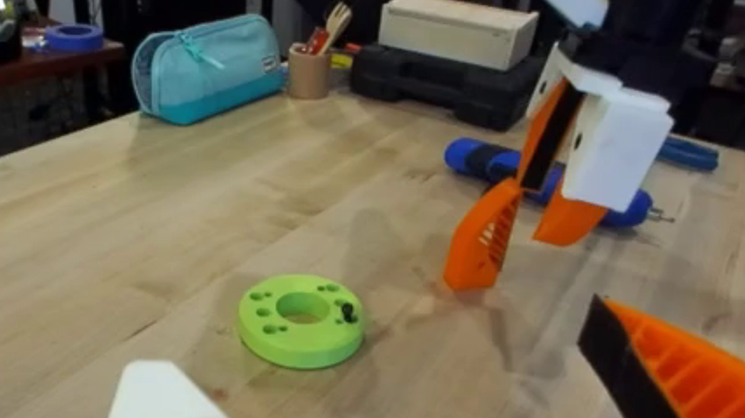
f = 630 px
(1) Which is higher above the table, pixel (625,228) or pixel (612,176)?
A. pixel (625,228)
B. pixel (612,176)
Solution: B
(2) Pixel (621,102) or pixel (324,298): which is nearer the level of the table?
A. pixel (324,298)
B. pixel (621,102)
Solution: A
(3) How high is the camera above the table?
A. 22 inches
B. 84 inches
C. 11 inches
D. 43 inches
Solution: C
